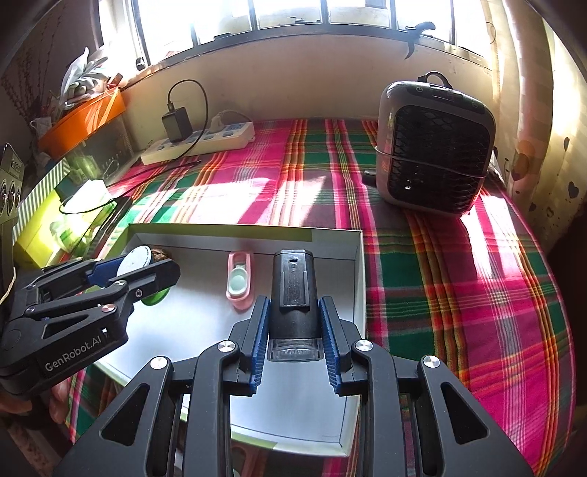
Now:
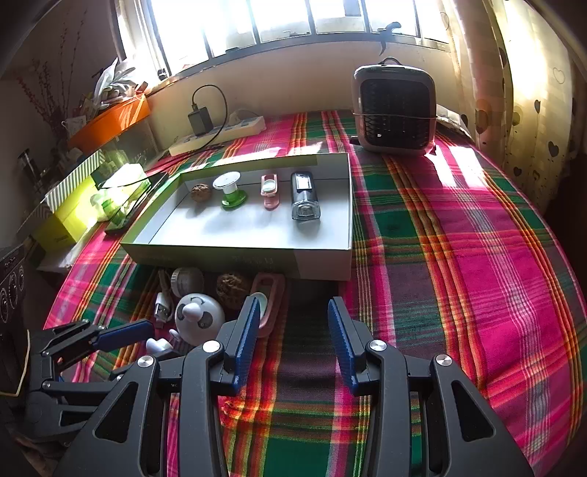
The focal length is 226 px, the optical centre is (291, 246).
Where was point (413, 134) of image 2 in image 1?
[453, 193]
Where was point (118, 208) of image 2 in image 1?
[79, 239]
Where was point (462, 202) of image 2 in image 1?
[496, 307]
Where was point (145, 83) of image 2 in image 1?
[119, 74]
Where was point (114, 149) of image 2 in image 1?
[81, 155]
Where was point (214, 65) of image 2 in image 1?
[200, 54]
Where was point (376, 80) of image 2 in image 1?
[419, 108]
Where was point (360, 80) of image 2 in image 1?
[395, 104]
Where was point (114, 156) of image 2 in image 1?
[81, 162]
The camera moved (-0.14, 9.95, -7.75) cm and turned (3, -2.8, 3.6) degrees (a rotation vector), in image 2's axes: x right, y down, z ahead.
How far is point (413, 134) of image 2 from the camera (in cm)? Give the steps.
Same point in image 1: (453, 193)
Lens distortion: too large to triangulate
Estimated depth ≈ 24.5 cm
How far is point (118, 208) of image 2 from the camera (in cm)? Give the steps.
Same point in image 1: (79, 239)
Lens distortion: too large to triangulate
Estimated depth ≈ 34.5 cm
